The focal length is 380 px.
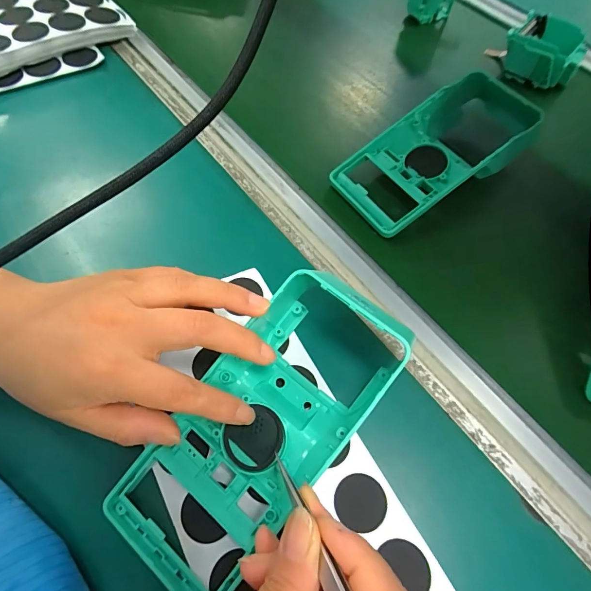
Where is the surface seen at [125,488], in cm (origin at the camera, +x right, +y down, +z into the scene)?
(-9.2, 10.4, 20.0)

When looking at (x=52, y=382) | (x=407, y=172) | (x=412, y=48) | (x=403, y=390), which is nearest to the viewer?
(x=52, y=382)

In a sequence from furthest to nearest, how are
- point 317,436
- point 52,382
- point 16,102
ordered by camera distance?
point 16,102
point 317,436
point 52,382

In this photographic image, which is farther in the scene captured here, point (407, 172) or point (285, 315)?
point (407, 172)

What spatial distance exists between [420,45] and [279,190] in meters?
0.359

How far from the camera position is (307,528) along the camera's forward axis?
0.480ft

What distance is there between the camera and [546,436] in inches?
9.74

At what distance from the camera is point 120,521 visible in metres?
0.198

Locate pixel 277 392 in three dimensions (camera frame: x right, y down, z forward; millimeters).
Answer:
(-11, 61, 234)

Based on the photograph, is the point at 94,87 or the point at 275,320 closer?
the point at 275,320

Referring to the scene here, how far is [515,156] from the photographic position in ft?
1.153

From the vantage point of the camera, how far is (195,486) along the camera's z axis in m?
0.197

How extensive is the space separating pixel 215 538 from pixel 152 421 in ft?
0.244

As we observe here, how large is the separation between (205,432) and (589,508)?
226 millimetres

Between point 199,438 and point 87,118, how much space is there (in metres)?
0.356

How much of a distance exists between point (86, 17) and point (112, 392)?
0.434m

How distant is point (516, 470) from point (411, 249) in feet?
0.559

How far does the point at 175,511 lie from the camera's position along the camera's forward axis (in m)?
0.205

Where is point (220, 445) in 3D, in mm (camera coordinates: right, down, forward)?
(-43, 84, 211)

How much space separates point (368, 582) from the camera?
0.129 metres

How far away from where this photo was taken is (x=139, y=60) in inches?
16.15

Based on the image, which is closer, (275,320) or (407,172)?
(275,320)

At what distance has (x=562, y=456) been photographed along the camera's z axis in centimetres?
24.0
